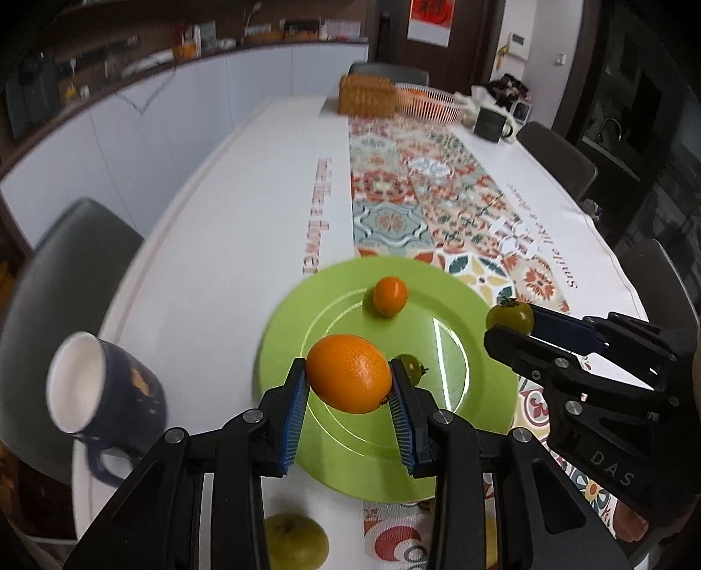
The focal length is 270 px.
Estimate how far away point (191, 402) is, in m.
0.190
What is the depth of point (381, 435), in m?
0.184
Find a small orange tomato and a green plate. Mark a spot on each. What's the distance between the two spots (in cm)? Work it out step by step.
Small orange tomato: at (390, 295), depth ≈ 22.8 cm
Green plate: at (476, 395), depth ≈ 19.9 cm
Gap in the image plane ≈ 11.1 cm
Depth gap = 22.8 - 19.9 = 2.9 cm
Distance = sqrt(gap in the image plane^2 + depth gap^2) = sqrt(11.1^2 + 2.9^2) = 11.5 cm
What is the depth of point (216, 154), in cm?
45.9
